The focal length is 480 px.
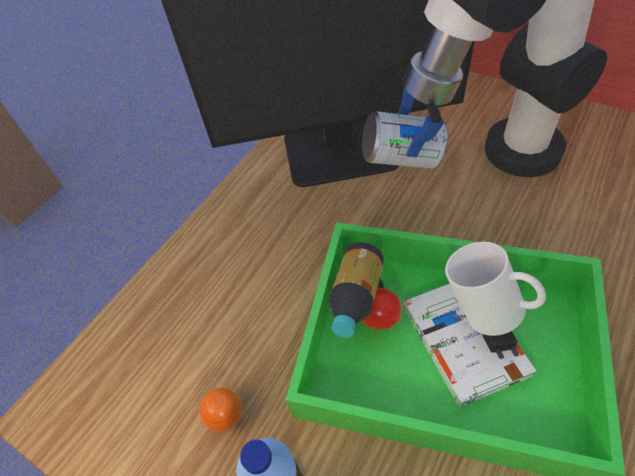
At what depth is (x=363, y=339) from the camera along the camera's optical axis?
74.7cm

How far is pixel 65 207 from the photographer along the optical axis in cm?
185.2

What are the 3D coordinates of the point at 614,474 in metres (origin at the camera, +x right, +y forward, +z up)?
(0.336, 0.548, -0.267)

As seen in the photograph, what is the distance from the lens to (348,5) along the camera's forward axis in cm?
76.2

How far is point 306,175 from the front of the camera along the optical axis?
96.0cm

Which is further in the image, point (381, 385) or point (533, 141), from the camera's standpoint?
point (533, 141)

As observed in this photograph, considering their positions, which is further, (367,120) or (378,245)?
(378,245)

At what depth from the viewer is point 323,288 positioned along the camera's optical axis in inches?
28.55

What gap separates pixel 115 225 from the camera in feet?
5.818

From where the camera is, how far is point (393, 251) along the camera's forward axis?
805 mm

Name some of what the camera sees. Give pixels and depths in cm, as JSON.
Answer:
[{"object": "bottle", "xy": [267, 459], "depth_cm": 47.6}, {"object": "ball", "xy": [220, 409], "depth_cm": 64.8}, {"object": "plug", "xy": [502, 343], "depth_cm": 67.6}, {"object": "mug", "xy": [492, 298], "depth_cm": 63.0}]

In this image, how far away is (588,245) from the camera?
81.8 centimetres

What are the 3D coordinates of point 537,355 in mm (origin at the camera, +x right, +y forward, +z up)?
(322, 709, -171)

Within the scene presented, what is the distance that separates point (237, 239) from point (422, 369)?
399 mm

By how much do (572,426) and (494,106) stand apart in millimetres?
673

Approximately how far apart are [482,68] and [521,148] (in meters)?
0.302

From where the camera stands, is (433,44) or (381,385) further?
(381,385)

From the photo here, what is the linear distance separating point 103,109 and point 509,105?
1837 millimetres
